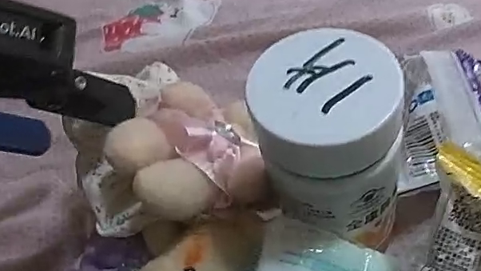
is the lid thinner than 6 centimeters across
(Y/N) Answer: Y
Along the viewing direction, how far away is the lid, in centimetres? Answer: 14.3
